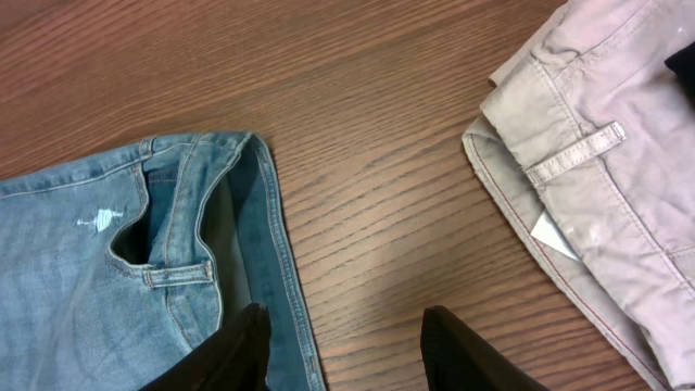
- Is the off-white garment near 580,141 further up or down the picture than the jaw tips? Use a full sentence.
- In the picture, the off-white garment near 580,141 appears further up.
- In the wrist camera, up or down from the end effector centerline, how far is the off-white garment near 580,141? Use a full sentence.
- In the end effector frame, the vertical misalignment between the approach axis and the off-white garment is 1.5 centimeters up.
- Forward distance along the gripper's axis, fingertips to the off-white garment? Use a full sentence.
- Depth-wise, along the approach, the off-white garment lies in front of the fingers by 12.4 centimeters.
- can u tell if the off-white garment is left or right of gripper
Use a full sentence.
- To line up with the off-white garment, the gripper must shift right.
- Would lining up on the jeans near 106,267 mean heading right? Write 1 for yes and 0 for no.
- 0
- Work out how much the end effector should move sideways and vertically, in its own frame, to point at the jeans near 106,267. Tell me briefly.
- You'd move 18.4 centimeters left and 9.3 centimeters down.
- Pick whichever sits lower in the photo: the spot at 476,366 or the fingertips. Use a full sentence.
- In the photo, the spot at 476,366 appears lower than the fingertips.
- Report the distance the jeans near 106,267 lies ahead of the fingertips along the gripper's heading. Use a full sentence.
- The gripper's remaining advance to be level with the jeans near 106,267 is 14.8 centimeters.
